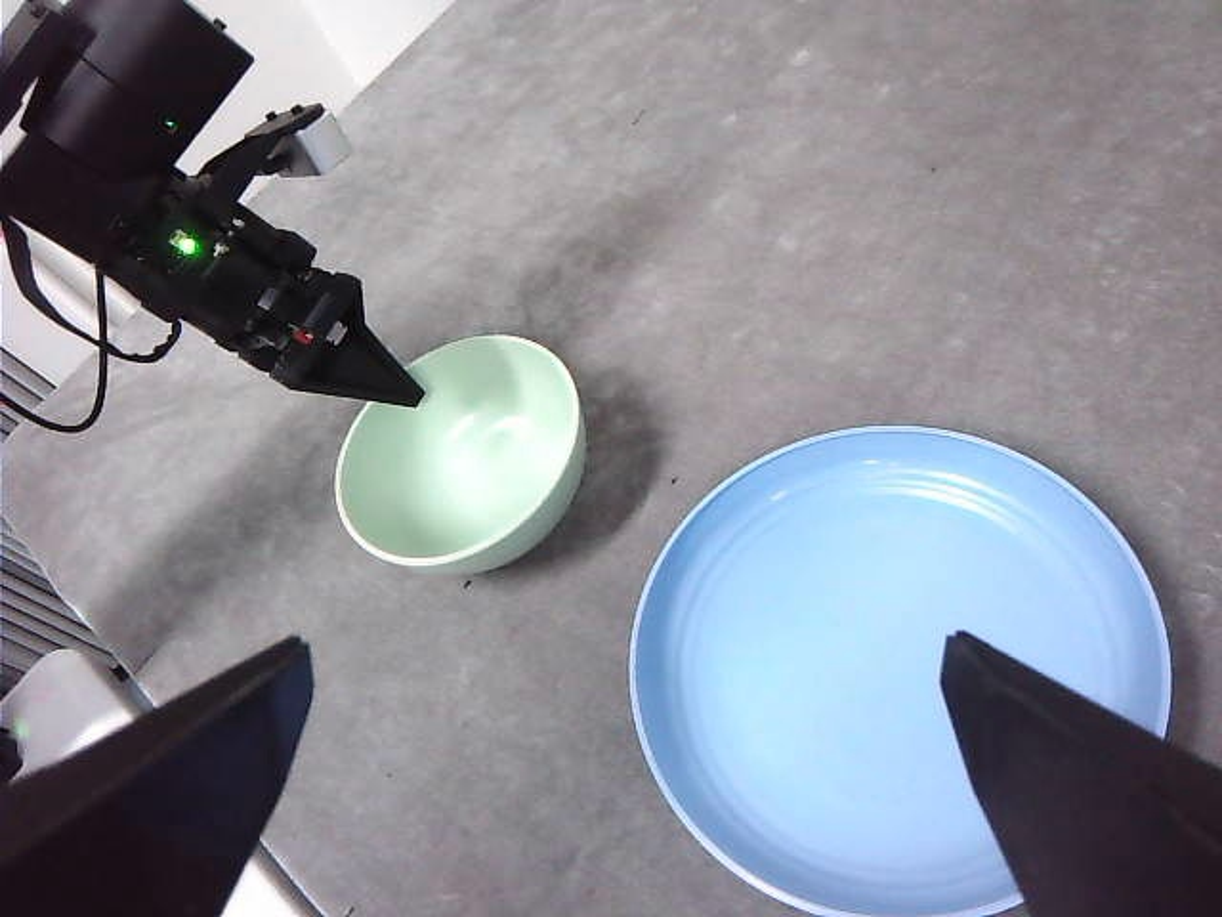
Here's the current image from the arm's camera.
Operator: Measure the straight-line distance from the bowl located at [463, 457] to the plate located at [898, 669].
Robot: Around 26.3 cm.
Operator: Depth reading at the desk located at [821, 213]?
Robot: It's roughly 51.5 cm from the lens.
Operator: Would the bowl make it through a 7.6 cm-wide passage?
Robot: No
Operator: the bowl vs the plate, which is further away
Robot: The bowl is more distant.
